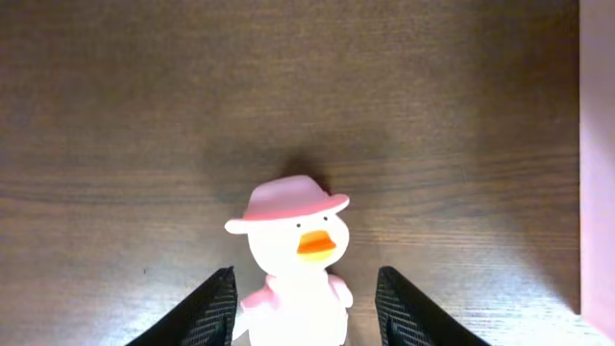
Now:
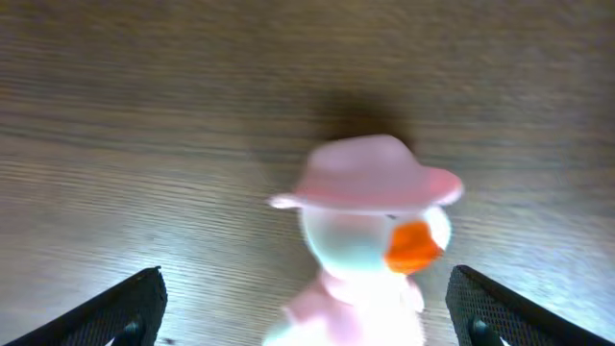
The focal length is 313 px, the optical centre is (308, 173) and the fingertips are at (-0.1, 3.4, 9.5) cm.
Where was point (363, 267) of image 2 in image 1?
[286, 263]
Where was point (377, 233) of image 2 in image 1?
[291, 238]
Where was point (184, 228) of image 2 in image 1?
[170, 260]
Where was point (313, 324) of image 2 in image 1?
[259, 310]
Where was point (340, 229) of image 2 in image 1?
[267, 239]
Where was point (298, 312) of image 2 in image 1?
[248, 303]
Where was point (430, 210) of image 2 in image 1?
[328, 220]
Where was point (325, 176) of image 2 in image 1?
[258, 204]
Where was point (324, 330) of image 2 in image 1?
[268, 313]
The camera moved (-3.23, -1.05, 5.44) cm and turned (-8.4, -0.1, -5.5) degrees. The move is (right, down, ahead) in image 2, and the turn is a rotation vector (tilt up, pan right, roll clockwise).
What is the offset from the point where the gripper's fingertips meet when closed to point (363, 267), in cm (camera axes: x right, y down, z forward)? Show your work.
Match in image 1: (286, 263)
Lens distortion: small
Corrected for the turn = (286, 263) rotated by (8.4, 0.1, 5.5) degrees = (281, 213)
Disparity in x = 281 - 363 = -82 px
Pixels from centre = 281 - 308 = -27 px
Depth = (focal length * move right - pixels from centre * move ahead) / disparity = (313 * (-3.23) - (-27) * 5.44) / (-82) = (-1010.99 - (-146.88)) / (-82) = -864.11 / (-82) = 10.5 cm
Right of the camera = (x - centre x) * depth / focal length = (363 - 308) * 10.5 / 313 = 1.8 cm
Down from the camera = (y - centre y) * depth / focal length = (267 - 173) * 10.5 / 313 = 3.2 cm
Offset = (right, down, depth) - fingertips = (1.8, 3.2, 10.5) - (-0.1, 3.4, 9.5) = (1.9, -0.2, 1.0) cm
Between the fingers? maybe
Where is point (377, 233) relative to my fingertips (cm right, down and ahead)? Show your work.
Match in image 1: (291, 238)
Lens distortion: small
Corrected for the turn = (291, 238) rotated by (8.4, 0.1, 5.5) degrees = (288, 189)
Disparity in x = 288 - 377 = -89 px
Pixels from centre = 288 - 308 = -20 px
Depth = (focal length * move right - pixels from centre * move ahead) / disparity = (313 * (-3.23) - (-20) * 5.44) / (-89) = (-1010.99 - (-108.8)) / (-89) = -902.19 / (-89) = 10.1 cm
Right of the camera = (x - centre x) * depth / focal length = (377 - 308) * 10.1 / 313 = 2.2 cm
Down from the camera = (y - centre y) * depth / focal length = (233 - 173) * 10.1 / 313 = 1.9 cm
Offset = (right, down, depth) - fingertips = (2.2, 1.9, 10.1) - (-0.1, 3.4, 9.5) = (2.3, -1.5, 0.6) cm
Between the fingers? maybe
